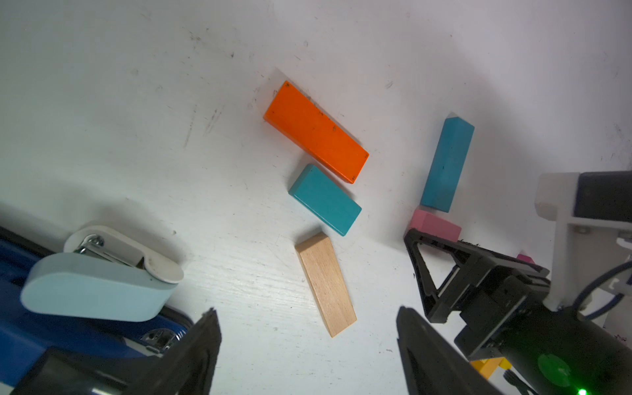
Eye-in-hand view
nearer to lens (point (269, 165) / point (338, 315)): point (269, 165)
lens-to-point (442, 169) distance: 22.6 cm
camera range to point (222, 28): 15.2 cm
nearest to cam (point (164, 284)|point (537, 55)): point (164, 284)
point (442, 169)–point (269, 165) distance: 17.5 cm
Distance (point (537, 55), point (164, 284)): 45.3 cm
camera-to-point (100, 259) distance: 12.1 cm
